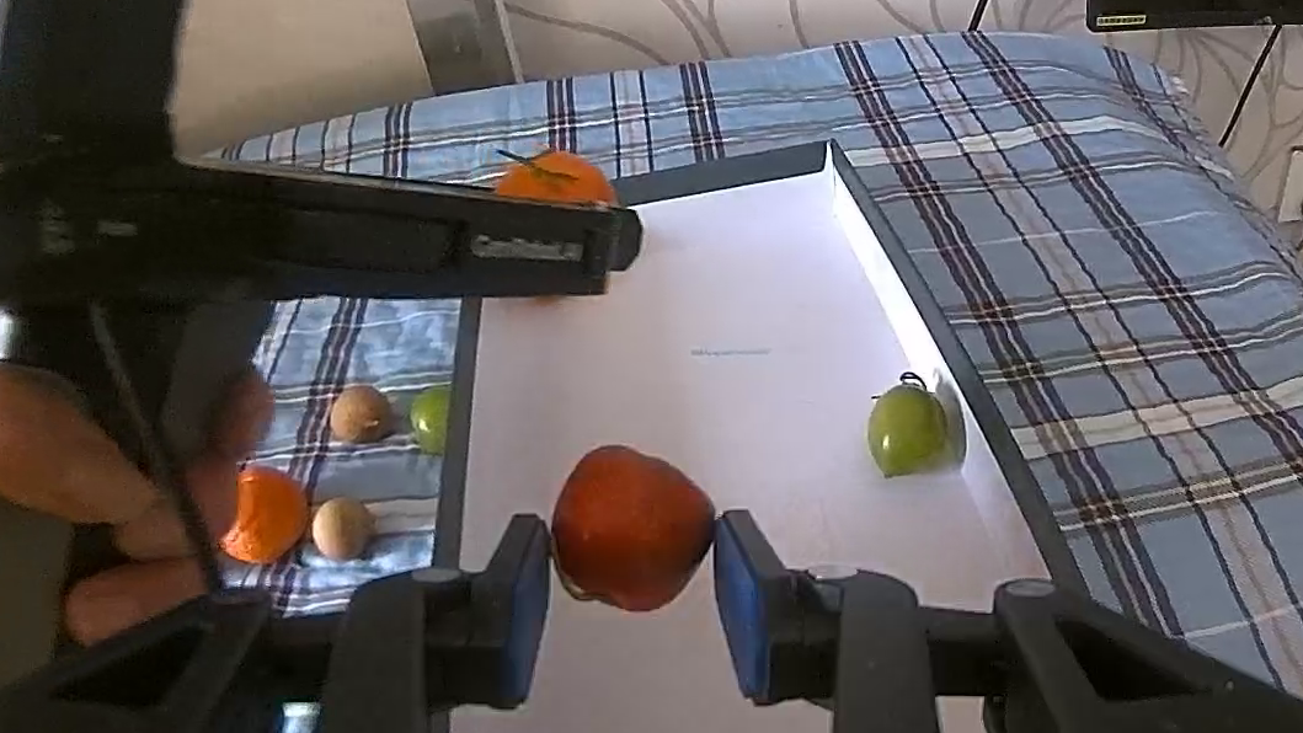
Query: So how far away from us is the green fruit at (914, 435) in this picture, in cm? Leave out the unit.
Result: 28.9
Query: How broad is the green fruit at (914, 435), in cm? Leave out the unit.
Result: 2.9
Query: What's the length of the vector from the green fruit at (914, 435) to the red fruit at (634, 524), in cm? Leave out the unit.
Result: 18.0
